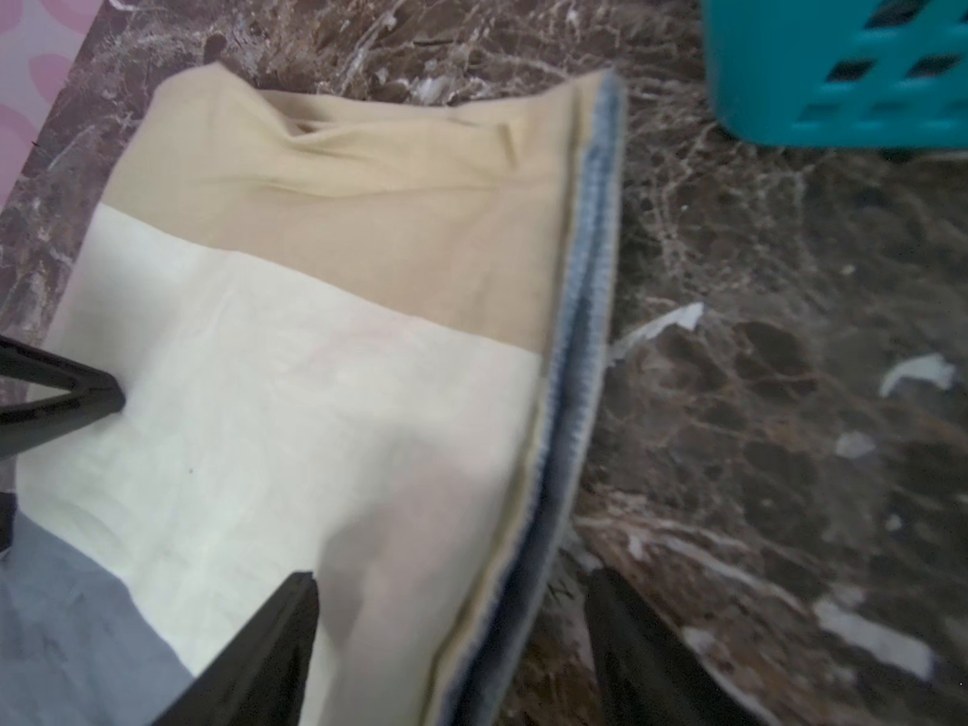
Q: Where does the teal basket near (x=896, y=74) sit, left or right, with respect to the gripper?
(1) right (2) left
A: (1) right
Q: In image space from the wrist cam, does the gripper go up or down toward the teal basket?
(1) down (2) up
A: (2) up
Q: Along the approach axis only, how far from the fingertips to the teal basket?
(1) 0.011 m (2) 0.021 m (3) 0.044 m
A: (2) 0.021 m
